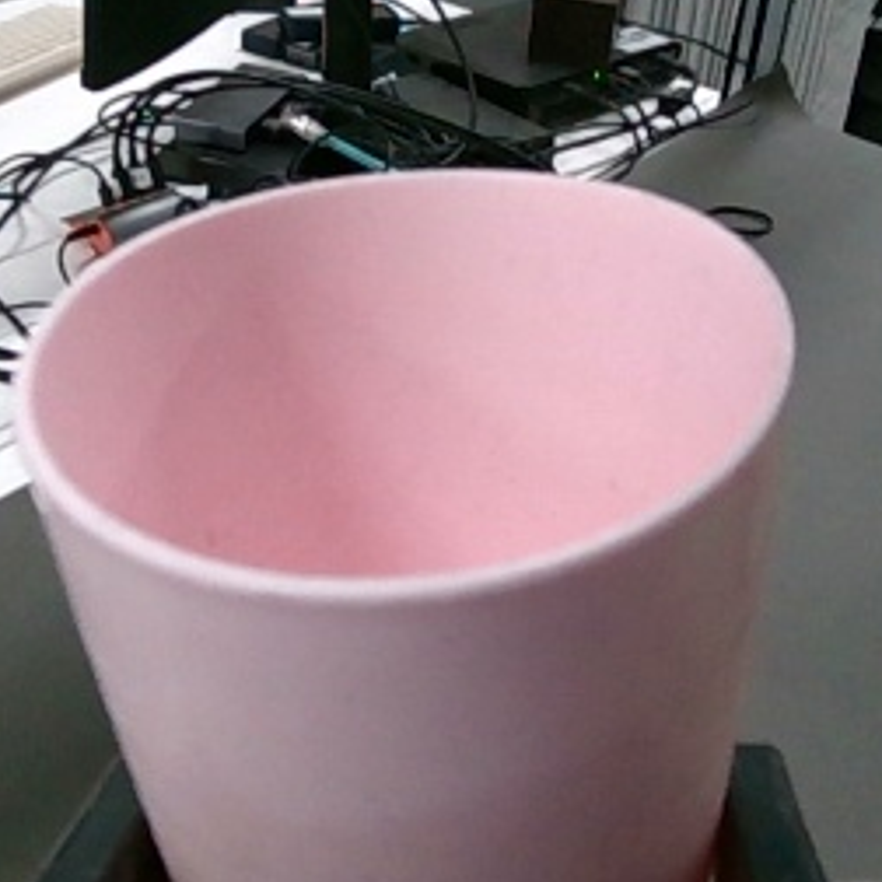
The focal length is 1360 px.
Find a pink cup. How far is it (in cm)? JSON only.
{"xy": [400, 456], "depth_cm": 15.3}
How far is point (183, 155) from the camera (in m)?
1.070
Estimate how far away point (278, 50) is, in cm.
137.0
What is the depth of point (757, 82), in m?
1.368
